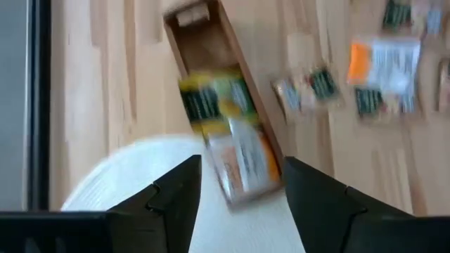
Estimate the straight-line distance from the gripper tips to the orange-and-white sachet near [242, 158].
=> 119 mm.
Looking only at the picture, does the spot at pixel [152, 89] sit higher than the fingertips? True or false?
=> True.
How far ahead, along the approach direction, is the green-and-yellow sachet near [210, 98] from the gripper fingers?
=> 154 mm.
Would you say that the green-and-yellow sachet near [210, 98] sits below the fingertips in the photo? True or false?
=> False.
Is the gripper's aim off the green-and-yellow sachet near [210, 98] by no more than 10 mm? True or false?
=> False.
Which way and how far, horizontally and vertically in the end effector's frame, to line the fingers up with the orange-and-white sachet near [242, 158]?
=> 5 mm to the right, then 51 mm down.
